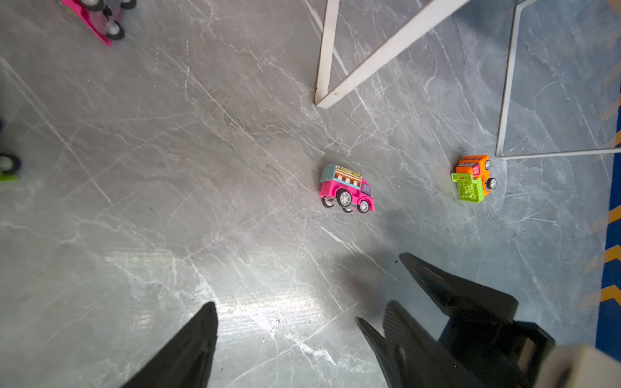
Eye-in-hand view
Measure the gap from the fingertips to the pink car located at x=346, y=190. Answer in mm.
Around 114 mm.
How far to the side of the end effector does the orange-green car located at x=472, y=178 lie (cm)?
20.3 cm right.
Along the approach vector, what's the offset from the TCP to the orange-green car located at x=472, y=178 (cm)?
Around 17.0 cm.
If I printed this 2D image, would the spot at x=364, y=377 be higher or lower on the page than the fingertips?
Lower.
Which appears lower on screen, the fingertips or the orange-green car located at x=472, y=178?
The fingertips.
